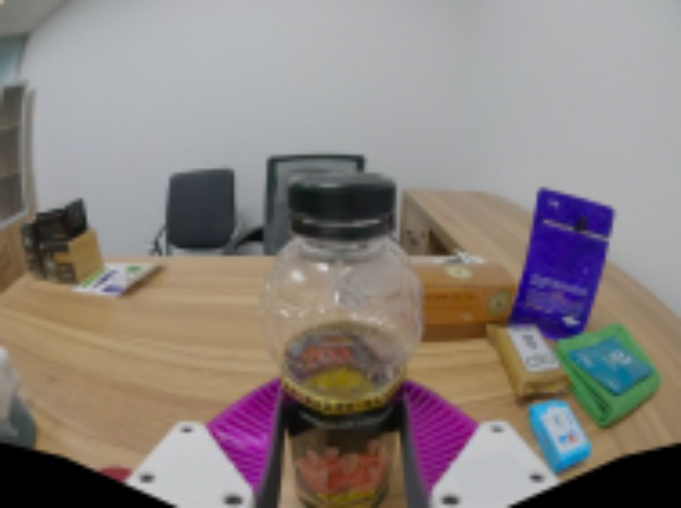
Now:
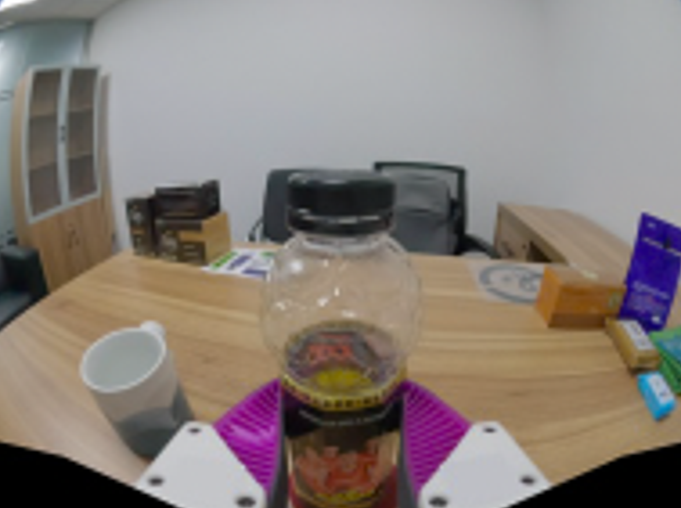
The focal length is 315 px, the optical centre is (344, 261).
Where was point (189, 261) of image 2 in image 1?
[66, 281]
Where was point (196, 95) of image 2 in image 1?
[106, 104]
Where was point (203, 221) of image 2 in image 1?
[69, 242]
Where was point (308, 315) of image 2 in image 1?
moved
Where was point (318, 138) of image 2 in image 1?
[219, 137]
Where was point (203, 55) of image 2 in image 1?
[114, 63]
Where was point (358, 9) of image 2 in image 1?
[262, 2]
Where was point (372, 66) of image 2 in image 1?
[273, 59]
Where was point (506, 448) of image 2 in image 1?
on the gripper
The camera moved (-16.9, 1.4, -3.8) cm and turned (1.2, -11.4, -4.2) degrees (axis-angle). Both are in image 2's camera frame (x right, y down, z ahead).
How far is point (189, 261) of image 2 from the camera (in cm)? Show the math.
Same point in image 1: (66, 281)
Lens distortion: too large to triangulate
Depth by eye ≈ 62.2 cm
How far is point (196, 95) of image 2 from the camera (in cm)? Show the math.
Same point in image 1: (106, 104)
Lens distortion: too large to triangulate
Depth by eye ≈ 168.2 cm
